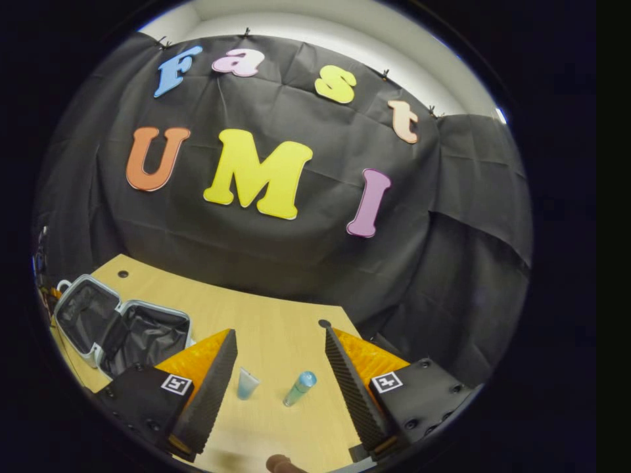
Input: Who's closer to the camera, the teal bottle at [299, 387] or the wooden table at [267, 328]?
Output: Of the teal bottle at [299, 387] and the wooden table at [267, 328], the camera is closer to the teal bottle.
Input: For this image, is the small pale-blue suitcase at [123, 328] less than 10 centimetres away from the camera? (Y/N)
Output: N
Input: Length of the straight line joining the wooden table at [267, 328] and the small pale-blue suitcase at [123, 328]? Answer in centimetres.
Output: The wooden table at [267, 328] and the small pale-blue suitcase at [123, 328] sit about 46.4 centimetres from each other.
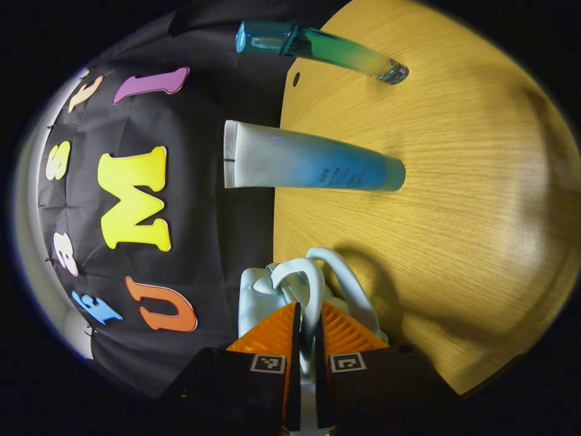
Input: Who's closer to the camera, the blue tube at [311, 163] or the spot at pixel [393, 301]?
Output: Of the blue tube at [311, 163] and the spot at pixel [393, 301], the camera is closer to the blue tube at [311, 163].
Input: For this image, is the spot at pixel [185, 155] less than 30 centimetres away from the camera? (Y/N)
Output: N
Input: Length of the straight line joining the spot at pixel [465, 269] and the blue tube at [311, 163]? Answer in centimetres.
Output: The spot at pixel [465, 269] and the blue tube at [311, 163] sit about 11.1 centimetres from each other.
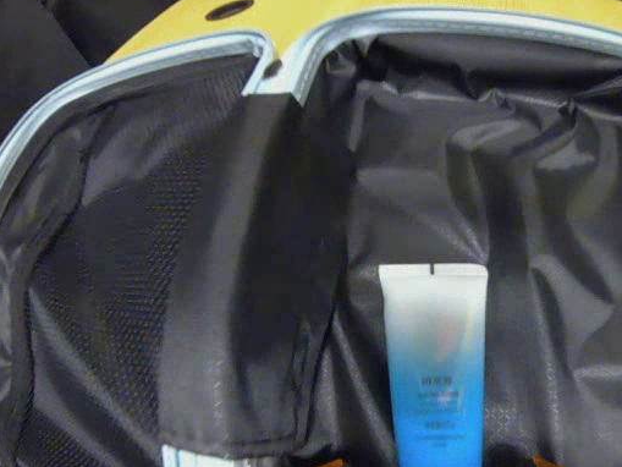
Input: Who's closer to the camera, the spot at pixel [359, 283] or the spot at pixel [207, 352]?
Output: Of the spot at pixel [359, 283] and the spot at pixel [207, 352], the camera is closer to the spot at pixel [207, 352].
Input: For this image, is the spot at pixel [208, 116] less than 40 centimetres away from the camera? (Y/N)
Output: Y
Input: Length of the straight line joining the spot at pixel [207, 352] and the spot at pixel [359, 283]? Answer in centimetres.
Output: The spot at pixel [207, 352] and the spot at pixel [359, 283] sit about 8.3 centimetres from each other.
